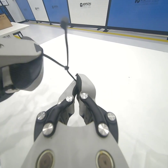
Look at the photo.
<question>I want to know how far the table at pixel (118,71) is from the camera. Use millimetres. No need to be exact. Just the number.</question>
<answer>268</answer>
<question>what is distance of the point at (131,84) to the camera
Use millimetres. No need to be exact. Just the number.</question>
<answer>235</answer>
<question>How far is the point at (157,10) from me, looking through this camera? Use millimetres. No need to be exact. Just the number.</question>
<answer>1334</answer>
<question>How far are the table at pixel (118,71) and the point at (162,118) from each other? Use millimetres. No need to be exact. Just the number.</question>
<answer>160</answer>
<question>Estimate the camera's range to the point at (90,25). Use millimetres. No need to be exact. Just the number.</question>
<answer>2037</answer>
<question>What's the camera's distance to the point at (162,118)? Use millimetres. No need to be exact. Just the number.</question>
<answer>179</answer>
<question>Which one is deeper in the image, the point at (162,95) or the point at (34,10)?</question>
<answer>point at (34,10)</answer>
